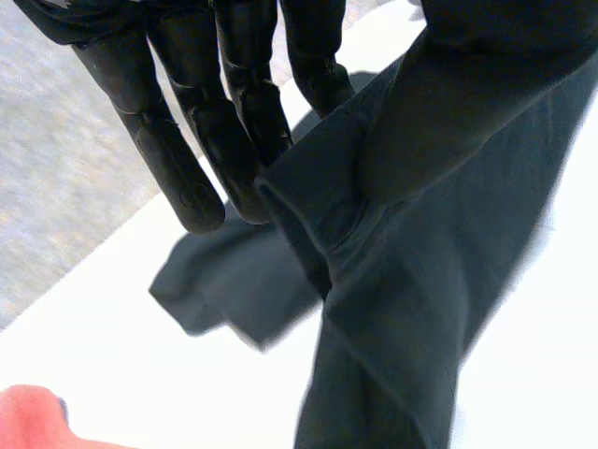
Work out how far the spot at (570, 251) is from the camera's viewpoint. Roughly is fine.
289 millimeters
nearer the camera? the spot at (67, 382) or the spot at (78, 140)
The spot at (67, 382)
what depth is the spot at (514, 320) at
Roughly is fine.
268 millimeters
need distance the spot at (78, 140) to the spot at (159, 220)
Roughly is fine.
210 millimeters
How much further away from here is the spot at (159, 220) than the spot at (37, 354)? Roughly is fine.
133 millimeters
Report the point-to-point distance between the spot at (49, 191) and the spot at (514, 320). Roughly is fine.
729 millimeters
